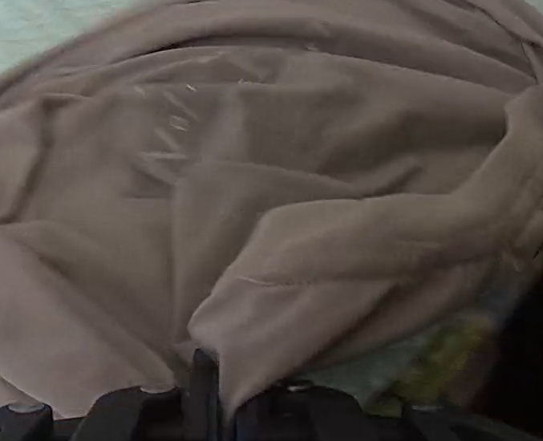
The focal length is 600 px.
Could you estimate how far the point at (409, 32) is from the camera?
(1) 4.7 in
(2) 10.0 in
2
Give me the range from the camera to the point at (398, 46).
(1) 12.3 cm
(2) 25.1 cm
2
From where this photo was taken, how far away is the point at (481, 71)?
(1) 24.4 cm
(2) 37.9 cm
1
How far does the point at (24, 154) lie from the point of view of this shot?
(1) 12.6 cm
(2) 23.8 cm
2
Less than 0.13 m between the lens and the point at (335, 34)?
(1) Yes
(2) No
2
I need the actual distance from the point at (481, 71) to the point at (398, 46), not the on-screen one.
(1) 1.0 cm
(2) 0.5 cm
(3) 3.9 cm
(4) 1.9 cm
3
